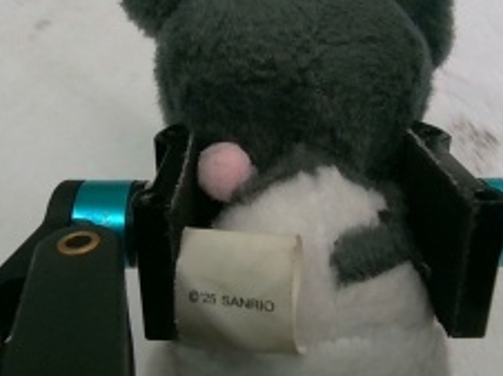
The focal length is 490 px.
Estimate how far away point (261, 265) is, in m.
0.066
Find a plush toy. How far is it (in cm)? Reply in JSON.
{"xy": [303, 45], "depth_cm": 7.6}
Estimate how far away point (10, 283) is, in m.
0.068
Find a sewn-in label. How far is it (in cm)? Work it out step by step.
Location: (239, 268)
Endpoints: (236, 347), (243, 232)
Span in the image = sqrt((243 - 236)**2 + (347 - 232)**2) = 115 px
Physical span ~ 1.6 cm
Depth = focal length * physical span / span in the image = 490 * 1.6 / 115 = 6.8 cm
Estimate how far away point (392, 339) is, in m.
0.072
